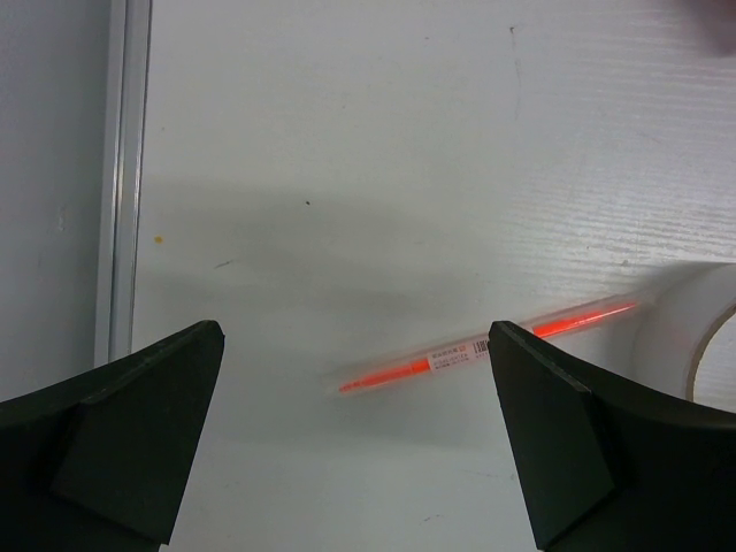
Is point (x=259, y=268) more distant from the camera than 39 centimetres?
No

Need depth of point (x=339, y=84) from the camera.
21.0 centimetres

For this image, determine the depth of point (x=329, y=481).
22.6 centimetres

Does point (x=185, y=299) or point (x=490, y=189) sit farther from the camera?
Point (x=185, y=299)

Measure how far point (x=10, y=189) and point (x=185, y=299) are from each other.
13.4 centimetres

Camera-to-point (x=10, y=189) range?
26.0 centimetres

